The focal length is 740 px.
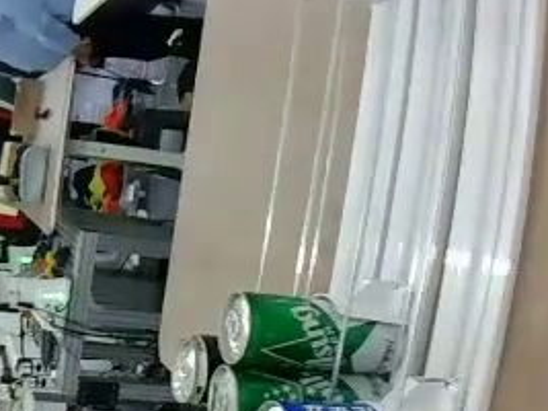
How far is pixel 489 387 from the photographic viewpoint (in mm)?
475

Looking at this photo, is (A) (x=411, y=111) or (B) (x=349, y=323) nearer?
(B) (x=349, y=323)

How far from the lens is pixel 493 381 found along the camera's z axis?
1.562ft

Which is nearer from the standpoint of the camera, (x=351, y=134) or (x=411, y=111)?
(x=411, y=111)

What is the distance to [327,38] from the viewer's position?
757mm

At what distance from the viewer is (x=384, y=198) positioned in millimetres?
618

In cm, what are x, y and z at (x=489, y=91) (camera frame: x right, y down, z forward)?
(15.5, -8.2, 51.8)

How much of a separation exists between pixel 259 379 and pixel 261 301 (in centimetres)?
5.4

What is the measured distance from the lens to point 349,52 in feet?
2.347

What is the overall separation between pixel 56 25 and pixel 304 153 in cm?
181.3

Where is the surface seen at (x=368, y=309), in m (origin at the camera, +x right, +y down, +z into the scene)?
(0.073, 0.077, 0.567)

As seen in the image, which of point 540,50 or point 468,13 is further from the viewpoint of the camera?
point 468,13

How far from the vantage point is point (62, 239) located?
282.6 centimetres

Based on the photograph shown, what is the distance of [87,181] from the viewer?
367.3 centimetres

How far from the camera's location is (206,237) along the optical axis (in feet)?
3.265

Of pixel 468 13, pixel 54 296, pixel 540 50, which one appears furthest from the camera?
pixel 54 296

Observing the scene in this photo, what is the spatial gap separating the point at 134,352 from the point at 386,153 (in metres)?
2.495

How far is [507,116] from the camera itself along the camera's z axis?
19.54 inches

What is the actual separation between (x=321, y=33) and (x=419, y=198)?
26.6 centimetres

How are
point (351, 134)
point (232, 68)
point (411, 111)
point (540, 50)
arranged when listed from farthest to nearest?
point (232, 68)
point (351, 134)
point (411, 111)
point (540, 50)

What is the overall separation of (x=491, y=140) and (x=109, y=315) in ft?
7.535

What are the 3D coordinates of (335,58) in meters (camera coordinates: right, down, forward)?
(0.064, -0.145, 0.737)

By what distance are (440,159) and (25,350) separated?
2605 mm
